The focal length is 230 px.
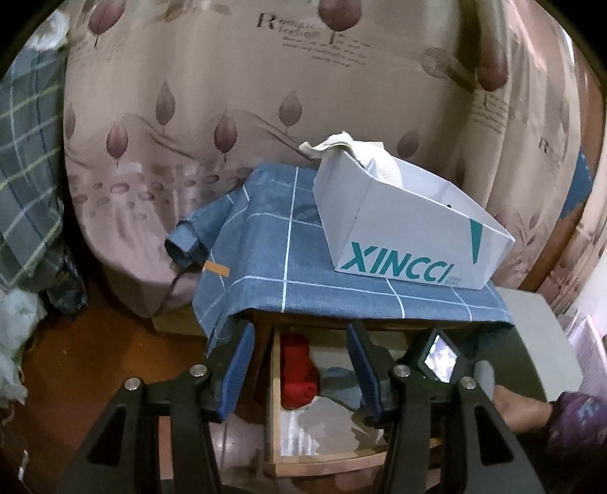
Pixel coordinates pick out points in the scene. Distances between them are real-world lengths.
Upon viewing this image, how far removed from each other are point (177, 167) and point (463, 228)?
0.544 meters

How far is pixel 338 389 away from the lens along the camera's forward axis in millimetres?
357

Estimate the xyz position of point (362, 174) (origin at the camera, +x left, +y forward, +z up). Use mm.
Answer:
(-62, 215, 88)

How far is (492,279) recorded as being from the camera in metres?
0.593

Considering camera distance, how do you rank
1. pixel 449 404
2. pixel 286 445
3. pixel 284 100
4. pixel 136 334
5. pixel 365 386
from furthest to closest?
pixel 136 334 > pixel 284 100 > pixel 286 445 > pixel 365 386 > pixel 449 404

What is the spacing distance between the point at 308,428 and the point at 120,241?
0.599 meters

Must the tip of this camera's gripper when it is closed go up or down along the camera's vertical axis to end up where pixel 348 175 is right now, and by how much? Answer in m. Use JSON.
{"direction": "up", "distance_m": 0.135}

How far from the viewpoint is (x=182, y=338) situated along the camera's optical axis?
2.106 ft

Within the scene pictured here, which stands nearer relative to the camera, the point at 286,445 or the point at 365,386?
the point at 365,386

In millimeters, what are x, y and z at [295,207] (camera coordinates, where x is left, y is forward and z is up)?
(8, 368, 89)

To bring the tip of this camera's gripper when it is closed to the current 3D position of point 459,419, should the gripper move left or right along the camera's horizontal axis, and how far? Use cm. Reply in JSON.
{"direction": "right", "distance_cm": 5.3}

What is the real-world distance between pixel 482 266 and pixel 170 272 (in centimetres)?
65.3

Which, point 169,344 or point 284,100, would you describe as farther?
point 169,344

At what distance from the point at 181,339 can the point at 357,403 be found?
1.840ft

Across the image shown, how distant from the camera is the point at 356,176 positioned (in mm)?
230

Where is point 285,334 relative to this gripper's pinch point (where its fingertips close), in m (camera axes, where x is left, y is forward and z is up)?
(0.026, 0.277, -0.096)

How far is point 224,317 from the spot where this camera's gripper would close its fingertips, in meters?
0.127

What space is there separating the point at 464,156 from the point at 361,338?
1.798 feet

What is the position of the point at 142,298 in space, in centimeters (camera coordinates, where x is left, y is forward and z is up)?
(43.2, 52.2, -9.8)

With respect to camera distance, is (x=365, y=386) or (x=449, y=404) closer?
(x=449, y=404)

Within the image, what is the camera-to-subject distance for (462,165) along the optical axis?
423 millimetres

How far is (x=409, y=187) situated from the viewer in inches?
17.16

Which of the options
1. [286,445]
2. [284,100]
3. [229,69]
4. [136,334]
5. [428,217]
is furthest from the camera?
[136,334]

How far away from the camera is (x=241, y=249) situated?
28.4 centimetres

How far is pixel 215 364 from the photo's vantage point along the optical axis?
82 mm

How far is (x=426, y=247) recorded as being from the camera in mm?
253

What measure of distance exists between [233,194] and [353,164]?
364 mm
